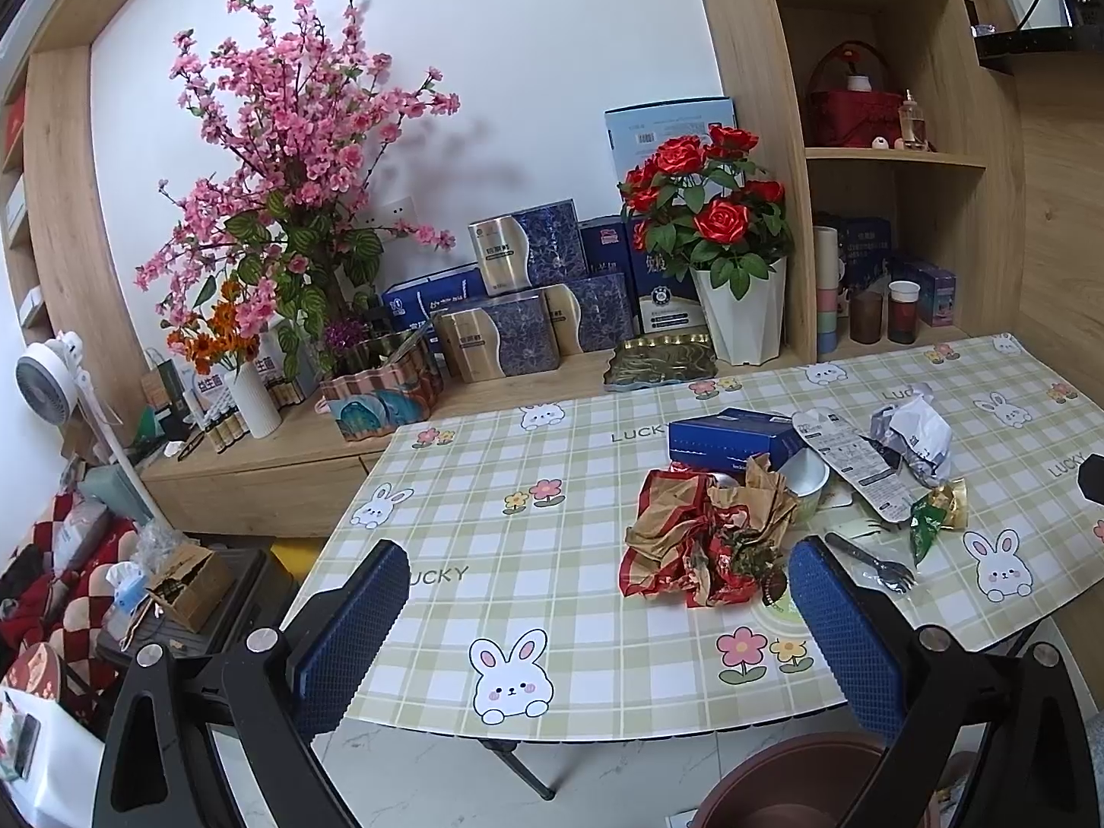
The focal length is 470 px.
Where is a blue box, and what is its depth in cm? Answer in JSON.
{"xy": [731, 437], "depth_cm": 43.9}
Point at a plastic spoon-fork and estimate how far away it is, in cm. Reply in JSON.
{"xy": [875, 563], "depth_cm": 35.9}
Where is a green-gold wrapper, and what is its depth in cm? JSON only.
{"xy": [933, 518], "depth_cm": 36.3}
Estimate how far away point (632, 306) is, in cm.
100.4
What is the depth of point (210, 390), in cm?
115.3
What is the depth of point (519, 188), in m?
0.995
